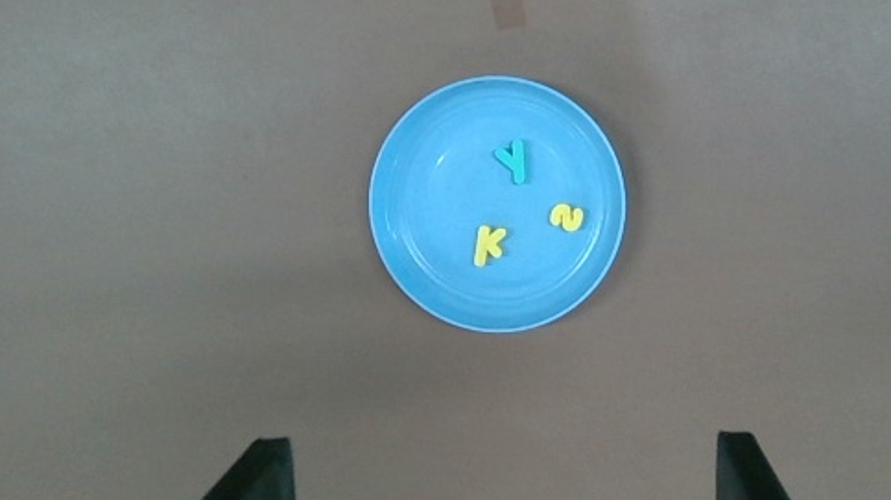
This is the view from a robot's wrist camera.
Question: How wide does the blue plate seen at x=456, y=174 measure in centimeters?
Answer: approximately 19.7 cm

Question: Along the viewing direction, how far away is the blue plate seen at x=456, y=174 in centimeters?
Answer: approximately 56.7 cm

